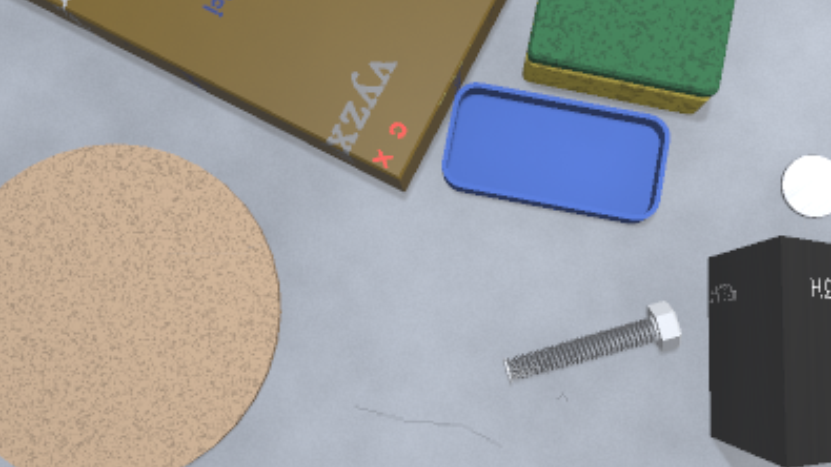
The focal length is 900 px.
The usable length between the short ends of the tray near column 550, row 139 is 6 cm.
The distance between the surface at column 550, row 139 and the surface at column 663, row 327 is 7 cm.
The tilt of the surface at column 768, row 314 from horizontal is 90 degrees.
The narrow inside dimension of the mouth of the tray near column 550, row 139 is 3 cm.
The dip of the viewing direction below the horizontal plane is 83 degrees.
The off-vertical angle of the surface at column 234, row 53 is 90 degrees.
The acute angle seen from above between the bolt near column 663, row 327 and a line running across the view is 15 degrees.
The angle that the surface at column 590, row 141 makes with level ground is 0 degrees.
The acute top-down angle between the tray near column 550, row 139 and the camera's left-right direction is 11 degrees.
